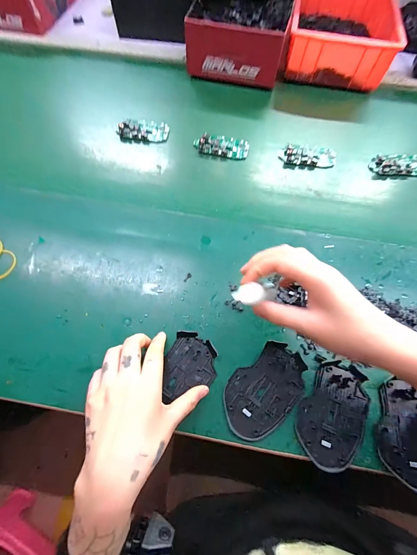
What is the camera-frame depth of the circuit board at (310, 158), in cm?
48.0
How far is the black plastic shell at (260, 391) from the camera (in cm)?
32.2
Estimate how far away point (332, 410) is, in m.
0.308
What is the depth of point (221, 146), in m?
0.479
